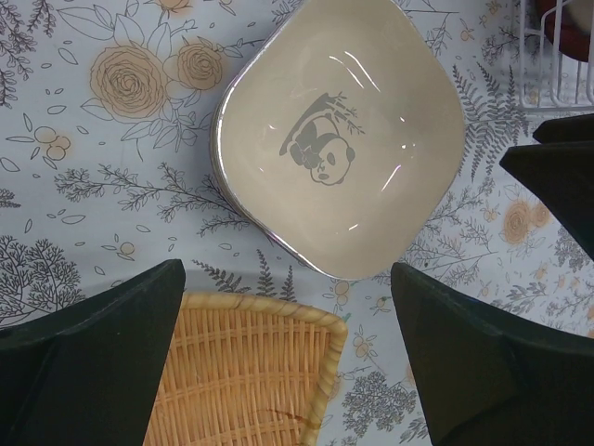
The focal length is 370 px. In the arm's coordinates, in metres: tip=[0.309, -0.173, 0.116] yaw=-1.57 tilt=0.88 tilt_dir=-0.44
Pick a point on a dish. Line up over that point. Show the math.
Dish: pixel (339, 209)
Where the gripper would land: (218, 240)
Offset right in the picture ≈ 0.076 m
Offset up in the picture ≈ 0.019 m
Picture right, in the arm's axes = (cos(yaw), sin(yaw)) = (cos(-1.57), sin(-1.57)) = (0.001, -1.000)
Picture up, in the arm's axes = (-sin(yaw), cos(yaw)) = (1.000, 0.001)
Move = offset right × picture right + offset up × picture up = 0.076 × (0.001, -1.000) + 0.019 × (1.000, 0.001) = (0.019, -0.076) m
Goal = tip + move = (0.309, -0.173) + (0.019, -0.076) = (0.328, -0.249) m
Distance to move = √(0.019² + (-0.076)²) = 0.078 m
Lined up before the move (within 0.02 m)? 0.078 ≥ 0.02, so no
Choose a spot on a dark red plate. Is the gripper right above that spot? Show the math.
Dark red plate: pixel (568, 28)
Where the gripper would land: (218, 240)
Offset right in the picture ≈ 0.271 m
Offset up in the picture ≈ 0.163 m
Picture right, in the arm's axes = (cos(yaw), sin(yaw)) = (cos(-1.57), sin(-1.57)) = (0.001, -1.000)
Picture up, in the arm's axes = (-sin(yaw), cos(yaw)) = (1.000, 0.001)
Move = offset right × picture right + offset up × picture up = 0.271 × (0.001, -1.000) + 0.163 × (1.000, 0.001) = (0.163, -0.271) m
Goal = tip + move = (0.309, -0.173) + (0.163, -0.271) = (0.472, -0.444) m
Distance to move = √(0.163² + (-0.271)²) = 0.316 m
Lined up (within 0.02 m)? 0.316 ≥ 0.02, so no
